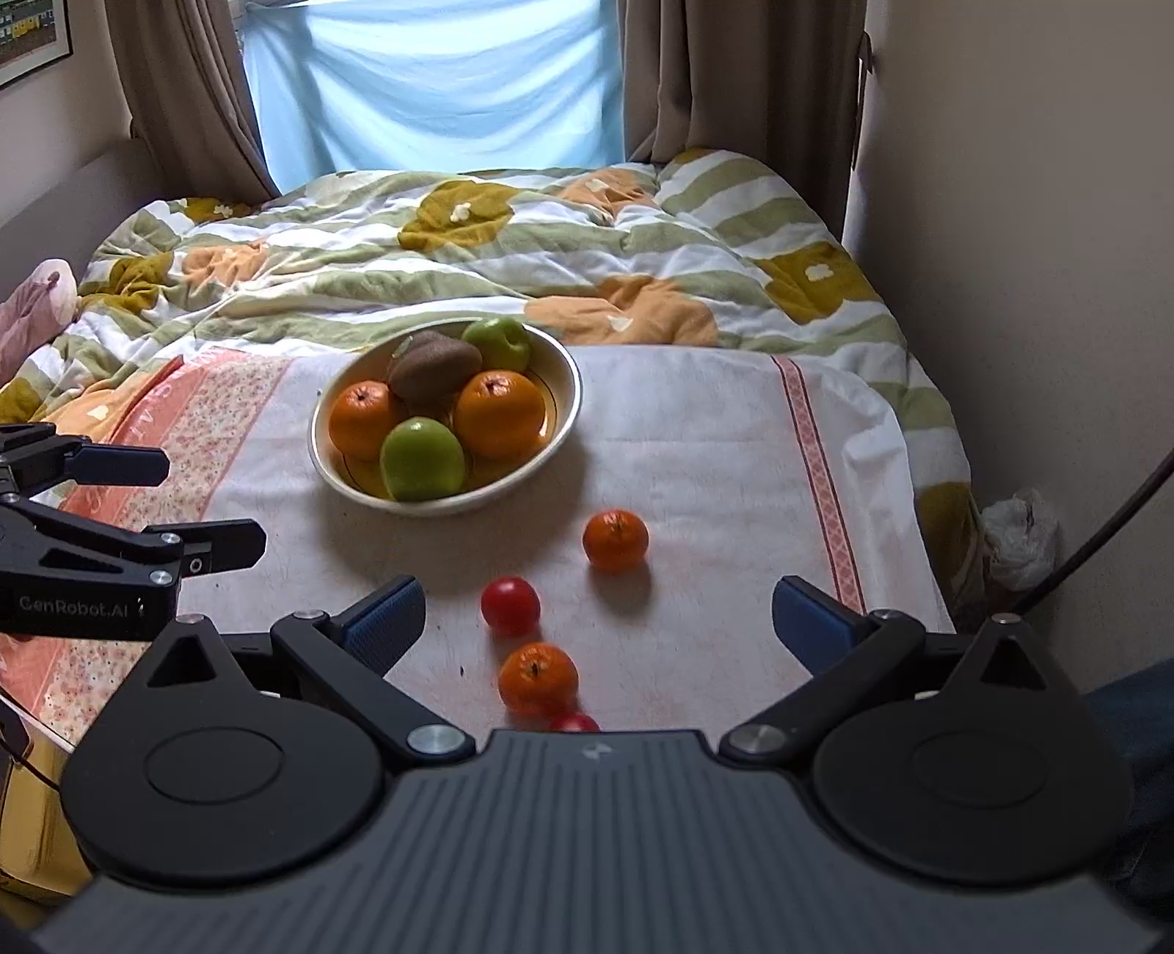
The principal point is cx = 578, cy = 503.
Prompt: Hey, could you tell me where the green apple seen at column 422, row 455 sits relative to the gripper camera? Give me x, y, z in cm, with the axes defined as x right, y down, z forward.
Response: (-10.1, 0.3, 31.1)

